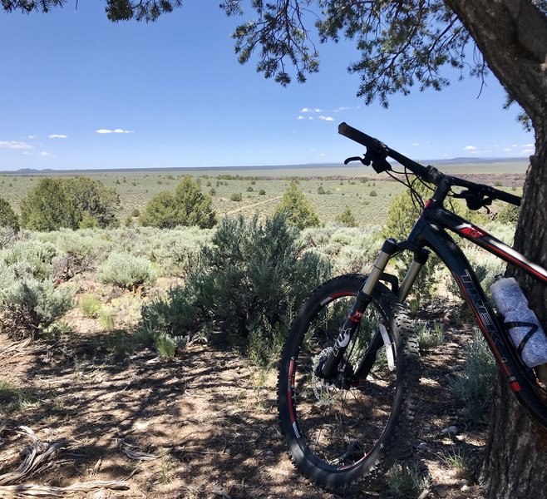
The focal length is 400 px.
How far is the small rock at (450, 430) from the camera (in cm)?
246.9
